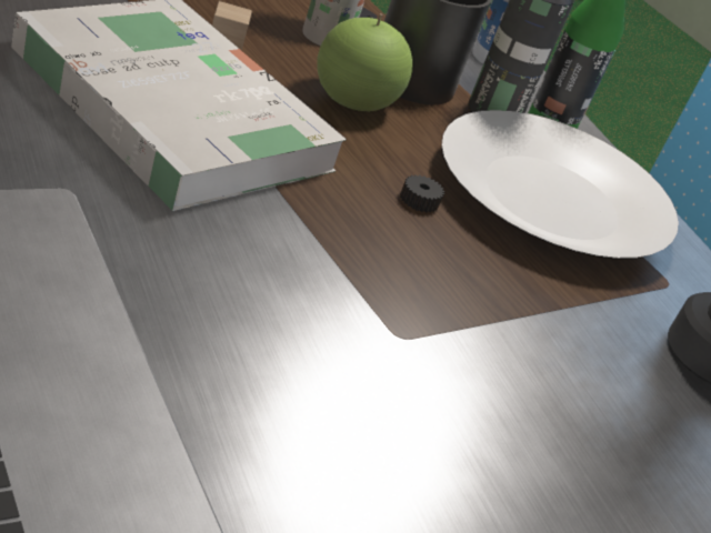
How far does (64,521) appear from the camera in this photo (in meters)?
0.528

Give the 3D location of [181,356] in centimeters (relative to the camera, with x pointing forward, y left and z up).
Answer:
(65.9, 10.4, -5.4)

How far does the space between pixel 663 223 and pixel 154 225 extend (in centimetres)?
43.3

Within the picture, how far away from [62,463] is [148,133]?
299 millimetres

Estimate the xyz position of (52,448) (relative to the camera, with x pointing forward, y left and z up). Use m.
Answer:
(0.561, 0.155, -0.093)

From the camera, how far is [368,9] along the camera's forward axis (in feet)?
3.774

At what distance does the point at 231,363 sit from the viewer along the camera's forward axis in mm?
667

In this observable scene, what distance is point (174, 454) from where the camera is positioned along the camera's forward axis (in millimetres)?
581

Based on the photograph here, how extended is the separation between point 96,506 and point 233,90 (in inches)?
16.46

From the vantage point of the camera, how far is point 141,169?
2.581ft

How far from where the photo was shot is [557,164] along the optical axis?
988mm

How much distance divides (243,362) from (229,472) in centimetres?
9.0

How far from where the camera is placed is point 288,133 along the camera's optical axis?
2.754 feet

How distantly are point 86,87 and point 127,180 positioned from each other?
0.282 ft

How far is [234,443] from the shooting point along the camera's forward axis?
616mm

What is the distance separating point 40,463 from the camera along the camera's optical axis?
0.551m

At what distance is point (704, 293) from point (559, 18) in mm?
281

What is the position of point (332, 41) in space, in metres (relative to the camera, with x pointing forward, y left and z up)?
(0.929, 0.019, 0.190)
